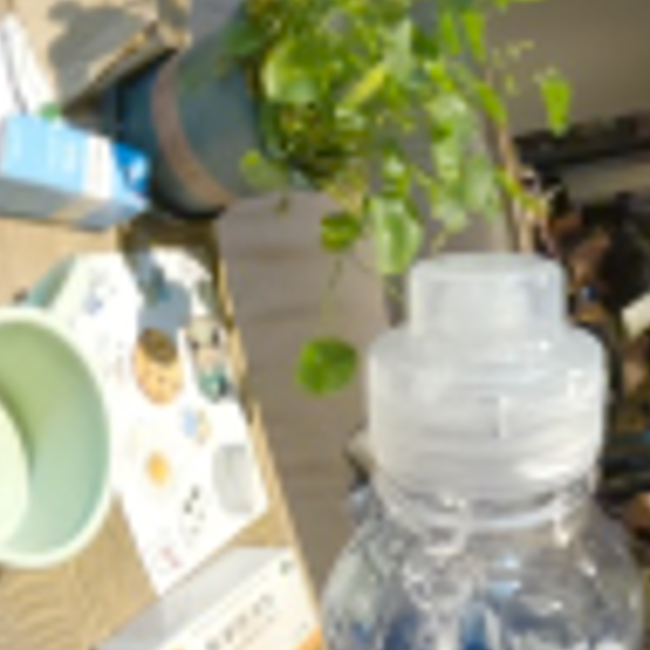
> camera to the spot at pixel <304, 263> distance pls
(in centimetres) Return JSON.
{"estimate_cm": 110.7}
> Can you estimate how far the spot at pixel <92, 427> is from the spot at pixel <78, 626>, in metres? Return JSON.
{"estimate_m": 0.118}
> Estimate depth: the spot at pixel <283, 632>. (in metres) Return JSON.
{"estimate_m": 0.352}
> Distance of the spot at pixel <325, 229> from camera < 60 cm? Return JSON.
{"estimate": true}
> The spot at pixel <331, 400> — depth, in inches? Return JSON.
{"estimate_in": 42.5}
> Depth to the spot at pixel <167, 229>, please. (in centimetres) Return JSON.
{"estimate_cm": 43.1}
